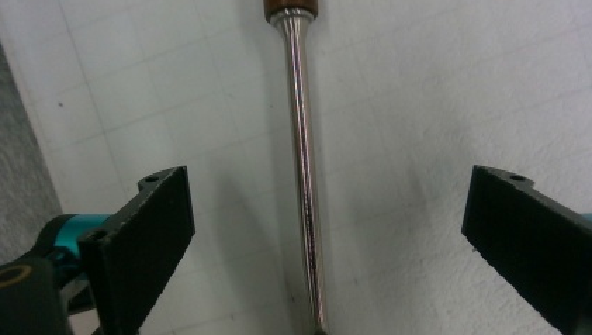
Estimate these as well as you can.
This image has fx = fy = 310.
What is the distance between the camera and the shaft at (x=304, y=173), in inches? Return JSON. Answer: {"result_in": 4.1}
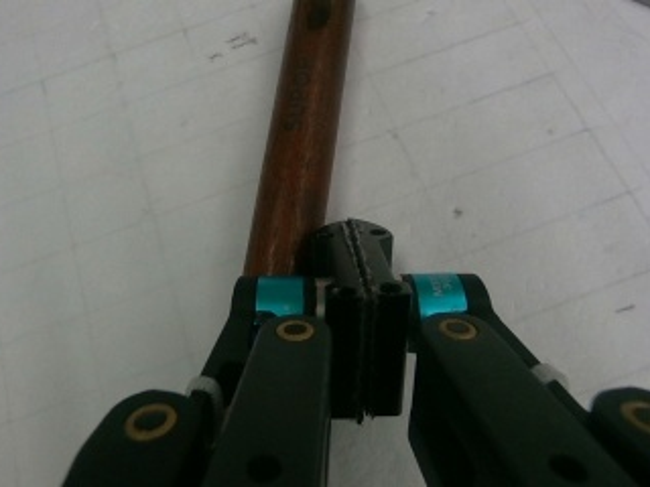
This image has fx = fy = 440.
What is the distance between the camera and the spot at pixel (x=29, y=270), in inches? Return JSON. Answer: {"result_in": 4.6}
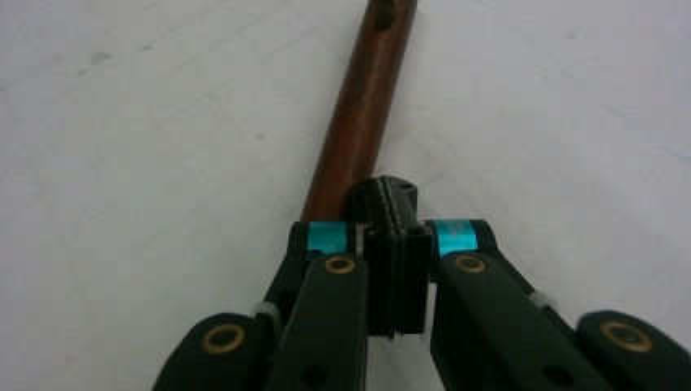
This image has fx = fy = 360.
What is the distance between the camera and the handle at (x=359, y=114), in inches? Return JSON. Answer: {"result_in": 3.6}
